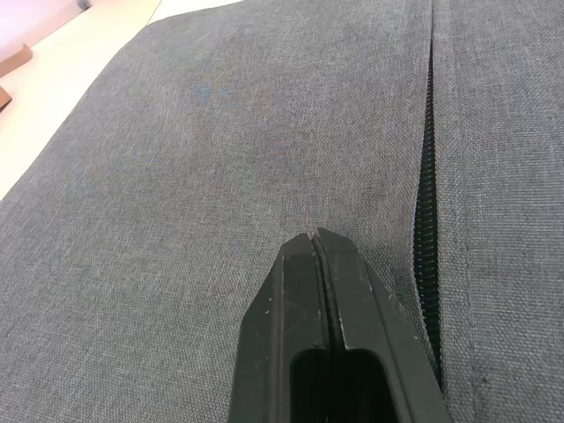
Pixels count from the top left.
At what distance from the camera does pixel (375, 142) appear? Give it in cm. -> 10.4cm
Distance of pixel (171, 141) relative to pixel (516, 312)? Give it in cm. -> 12.4cm
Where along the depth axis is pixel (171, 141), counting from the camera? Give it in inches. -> 5.4in
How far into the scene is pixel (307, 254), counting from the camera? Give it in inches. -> 2.9in
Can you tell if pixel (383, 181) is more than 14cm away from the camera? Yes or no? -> No
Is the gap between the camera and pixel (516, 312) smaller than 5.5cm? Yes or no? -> No
